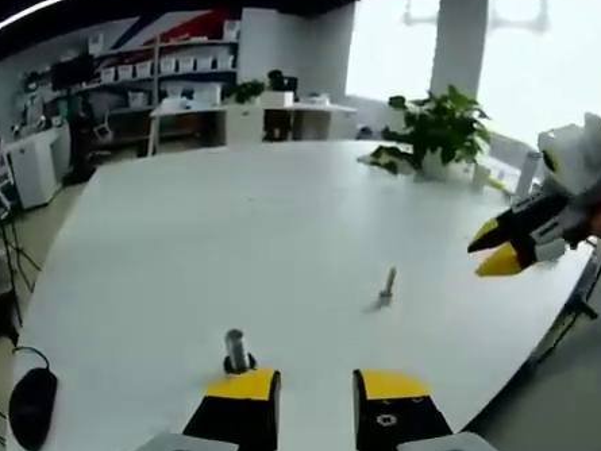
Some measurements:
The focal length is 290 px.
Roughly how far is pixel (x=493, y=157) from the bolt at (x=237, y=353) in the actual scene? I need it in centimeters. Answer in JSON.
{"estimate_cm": 290.0}
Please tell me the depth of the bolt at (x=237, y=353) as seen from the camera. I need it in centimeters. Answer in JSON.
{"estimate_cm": 25.2}
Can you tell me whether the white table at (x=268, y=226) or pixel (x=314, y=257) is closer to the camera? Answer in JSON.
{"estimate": "pixel (x=314, y=257)"}
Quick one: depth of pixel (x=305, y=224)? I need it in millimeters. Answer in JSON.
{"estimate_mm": 584}
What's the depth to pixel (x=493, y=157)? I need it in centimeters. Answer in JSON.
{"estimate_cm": 226.5}
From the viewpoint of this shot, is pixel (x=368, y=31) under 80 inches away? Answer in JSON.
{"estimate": false}
